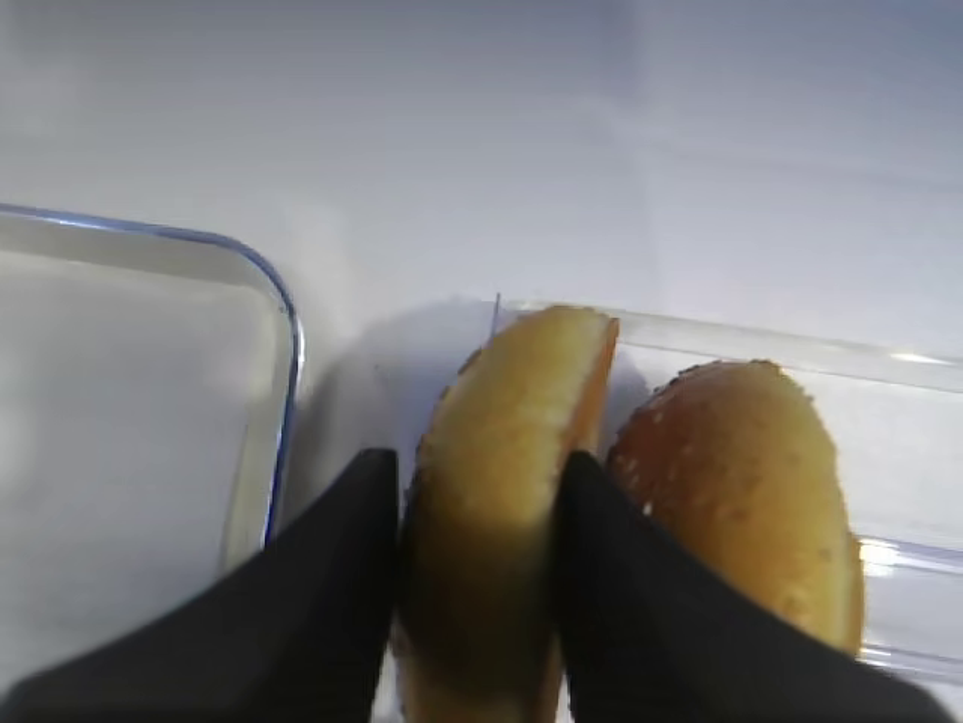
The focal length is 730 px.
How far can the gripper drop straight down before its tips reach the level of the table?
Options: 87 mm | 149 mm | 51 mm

87 mm

